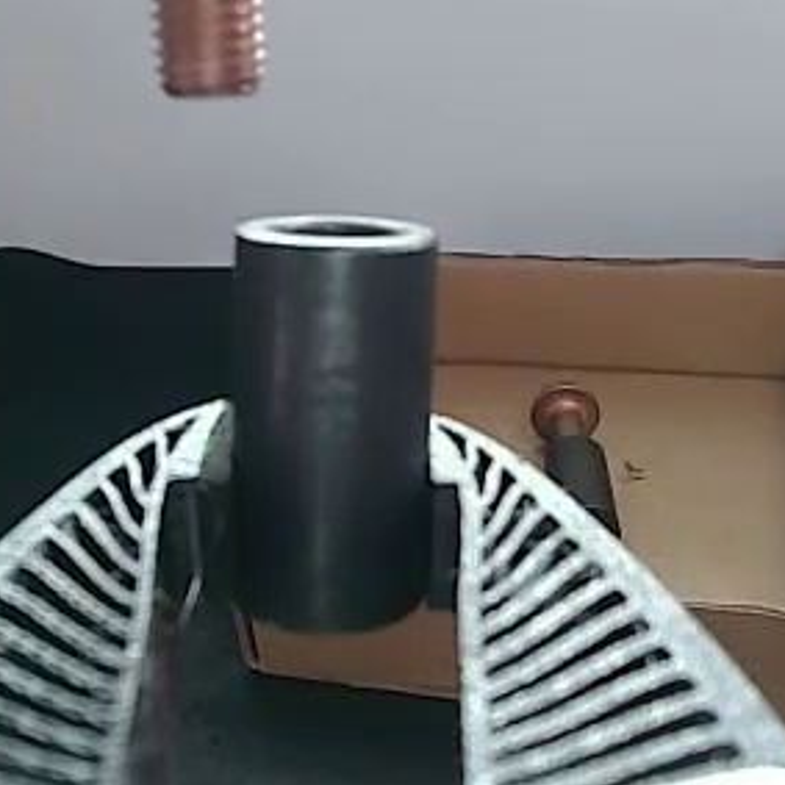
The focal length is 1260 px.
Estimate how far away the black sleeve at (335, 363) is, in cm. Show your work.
Physical size: about 3.9 cm
Opposite edges: (335, 217), (335, 631)
Size in pixels = 631 - 217 = 414 px
Distance = focal length * physical size / size in pixels = 1260 * 3.9 / 414 = 11.9 cm
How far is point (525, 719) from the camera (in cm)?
9.0
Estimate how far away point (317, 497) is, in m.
0.117
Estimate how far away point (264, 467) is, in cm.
11.8
